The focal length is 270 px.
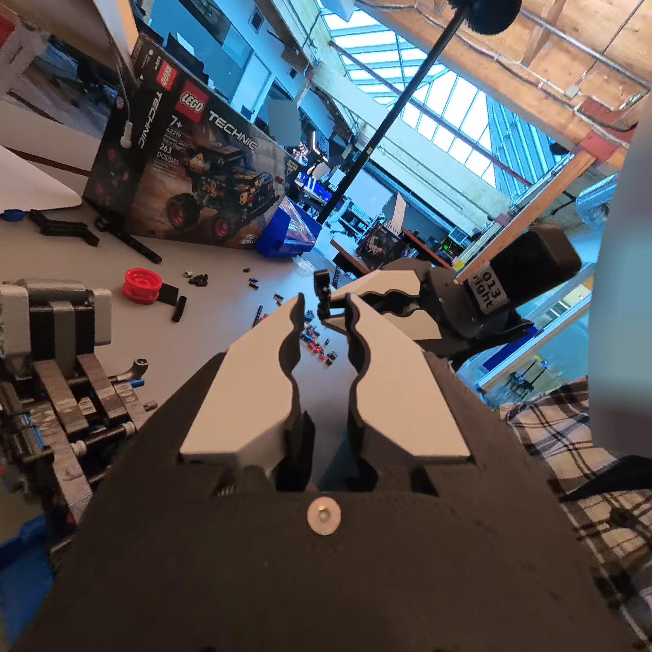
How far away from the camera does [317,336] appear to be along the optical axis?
46.0 centimetres

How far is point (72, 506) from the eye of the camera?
0.10m

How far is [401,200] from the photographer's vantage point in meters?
2.15

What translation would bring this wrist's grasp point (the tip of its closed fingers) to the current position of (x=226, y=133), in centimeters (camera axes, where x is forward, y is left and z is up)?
(19.4, 12.6, 22.7)

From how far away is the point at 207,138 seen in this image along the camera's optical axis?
0.33 meters

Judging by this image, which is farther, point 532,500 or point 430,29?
point 430,29

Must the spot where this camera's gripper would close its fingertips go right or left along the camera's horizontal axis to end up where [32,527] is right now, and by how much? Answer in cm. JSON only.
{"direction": "left", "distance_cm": 11.4}

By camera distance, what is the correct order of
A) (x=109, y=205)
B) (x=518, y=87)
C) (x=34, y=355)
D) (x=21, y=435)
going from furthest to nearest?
(x=518, y=87)
(x=109, y=205)
(x=34, y=355)
(x=21, y=435)

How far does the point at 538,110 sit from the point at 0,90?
15.223 feet

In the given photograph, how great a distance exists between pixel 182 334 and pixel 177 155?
215mm

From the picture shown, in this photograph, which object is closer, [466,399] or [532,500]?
[532,500]

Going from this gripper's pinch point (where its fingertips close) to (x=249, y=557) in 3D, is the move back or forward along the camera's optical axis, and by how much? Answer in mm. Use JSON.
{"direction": "back", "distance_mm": 107}

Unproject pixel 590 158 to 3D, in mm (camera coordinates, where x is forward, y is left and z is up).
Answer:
(3054, -2948, 1867)

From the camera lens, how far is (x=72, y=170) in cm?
37.5

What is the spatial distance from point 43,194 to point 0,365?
0.27 metres

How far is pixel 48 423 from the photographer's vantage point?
11.6 centimetres

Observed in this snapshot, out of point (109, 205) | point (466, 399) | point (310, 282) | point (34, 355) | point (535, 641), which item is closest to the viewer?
point (535, 641)

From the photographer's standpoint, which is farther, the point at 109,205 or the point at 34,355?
the point at 109,205

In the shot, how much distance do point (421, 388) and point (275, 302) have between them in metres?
0.40

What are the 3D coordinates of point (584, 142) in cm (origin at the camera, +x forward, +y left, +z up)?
(304.9, -287.8, 204.2)

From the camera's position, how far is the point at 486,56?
3262mm

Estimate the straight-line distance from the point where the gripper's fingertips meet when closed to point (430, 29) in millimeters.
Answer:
5072

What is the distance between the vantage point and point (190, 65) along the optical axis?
8.383 ft

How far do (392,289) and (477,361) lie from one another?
491.4cm

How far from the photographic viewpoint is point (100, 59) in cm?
26.8

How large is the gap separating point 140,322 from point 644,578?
1.320ft

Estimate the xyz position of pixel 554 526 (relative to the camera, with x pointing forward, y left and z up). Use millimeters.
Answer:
(51, -43, -37)
